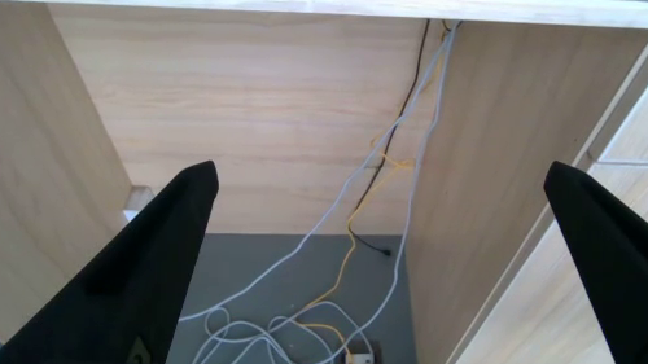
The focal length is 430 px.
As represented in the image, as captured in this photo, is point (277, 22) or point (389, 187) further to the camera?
point (389, 187)

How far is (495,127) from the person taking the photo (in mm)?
596

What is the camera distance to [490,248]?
1.985 feet

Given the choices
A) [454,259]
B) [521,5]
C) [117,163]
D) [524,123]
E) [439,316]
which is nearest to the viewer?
[521,5]

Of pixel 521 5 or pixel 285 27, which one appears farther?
pixel 285 27

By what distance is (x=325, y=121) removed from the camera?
37.83 inches

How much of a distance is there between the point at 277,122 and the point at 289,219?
13.33 inches

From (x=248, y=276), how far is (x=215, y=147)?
14.59 inches

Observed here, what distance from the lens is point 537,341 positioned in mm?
646

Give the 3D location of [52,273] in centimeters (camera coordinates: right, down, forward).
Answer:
(-49.1, 16.8, 82.2)

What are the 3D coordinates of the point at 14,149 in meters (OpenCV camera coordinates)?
(-0.492, -0.051, 0.733)

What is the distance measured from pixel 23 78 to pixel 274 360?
0.77 m

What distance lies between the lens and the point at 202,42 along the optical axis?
844 millimetres

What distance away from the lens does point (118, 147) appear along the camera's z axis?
41.23 inches

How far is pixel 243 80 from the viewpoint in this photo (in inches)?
35.49

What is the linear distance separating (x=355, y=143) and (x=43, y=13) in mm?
633

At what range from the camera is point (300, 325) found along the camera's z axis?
43.02 inches

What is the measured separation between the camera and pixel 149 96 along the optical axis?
3.084 ft

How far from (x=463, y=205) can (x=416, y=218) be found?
0.36 metres

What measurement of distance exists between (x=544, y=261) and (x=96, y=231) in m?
0.88

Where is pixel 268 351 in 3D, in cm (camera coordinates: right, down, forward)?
(-13.1, 41.5, 106.1)

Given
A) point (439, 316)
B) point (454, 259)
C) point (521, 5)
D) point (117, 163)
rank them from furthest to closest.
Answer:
1. point (117, 163)
2. point (439, 316)
3. point (454, 259)
4. point (521, 5)
